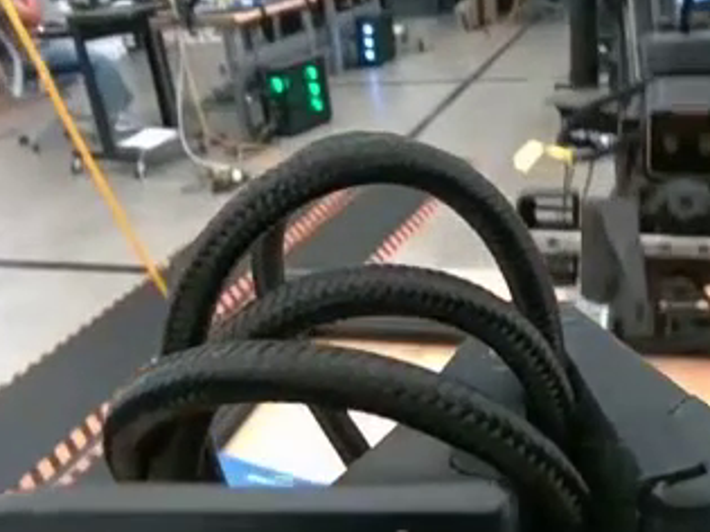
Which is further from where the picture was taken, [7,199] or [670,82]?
[7,199]

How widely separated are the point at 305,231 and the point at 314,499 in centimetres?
361.4

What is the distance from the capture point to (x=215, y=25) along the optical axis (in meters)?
5.02

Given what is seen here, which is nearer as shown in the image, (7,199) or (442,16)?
(7,199)

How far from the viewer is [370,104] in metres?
5.80

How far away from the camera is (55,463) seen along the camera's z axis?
2217 mm

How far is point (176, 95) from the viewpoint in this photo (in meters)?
5.12

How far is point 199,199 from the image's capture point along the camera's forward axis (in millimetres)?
4241

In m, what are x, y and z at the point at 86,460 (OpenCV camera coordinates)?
(-0.736, 0.541, 2.201)

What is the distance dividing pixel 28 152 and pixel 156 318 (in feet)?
10.95

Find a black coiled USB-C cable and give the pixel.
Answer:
[377,339]

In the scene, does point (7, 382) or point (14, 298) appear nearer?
point (7, 382)

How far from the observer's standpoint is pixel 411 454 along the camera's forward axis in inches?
2.58

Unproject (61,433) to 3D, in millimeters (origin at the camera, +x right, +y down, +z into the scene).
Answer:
(-859, 496, 2353)

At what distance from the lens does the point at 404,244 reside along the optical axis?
3296 millimetres

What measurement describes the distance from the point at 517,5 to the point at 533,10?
386 millimetres

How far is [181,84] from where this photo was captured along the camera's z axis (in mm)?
5073

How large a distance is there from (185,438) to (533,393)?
0.04 meters
